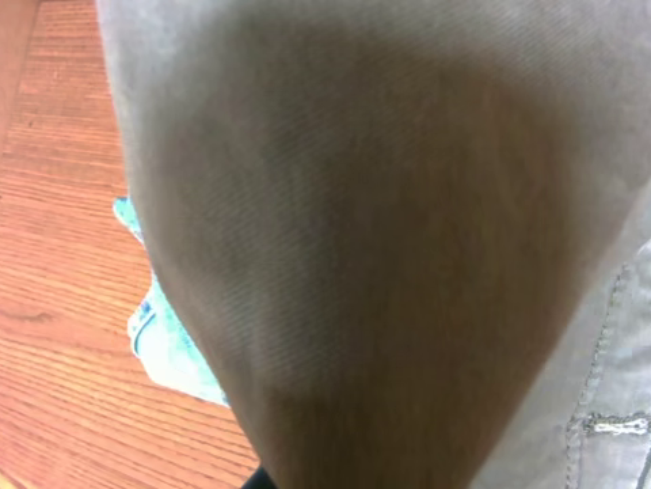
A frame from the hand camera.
What's the distance from my viewpoint to pixel [124, 469]? Measure in inches. Answer in JSON.
=> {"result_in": 12.2}
What's the distance from my viewpoint to pixel [98, 152]? Measure in inches. Answer in JSON.
=> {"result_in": 14.2}
What's the distance from my viewpoint to pixel [106, 378]? Measure in inches. Answer in JSON.
=> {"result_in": 12.9}
What's the distance from my viewpoint to pixel [15, 154]? Measure in inches. Answer in JSON.
=> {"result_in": 15.7}
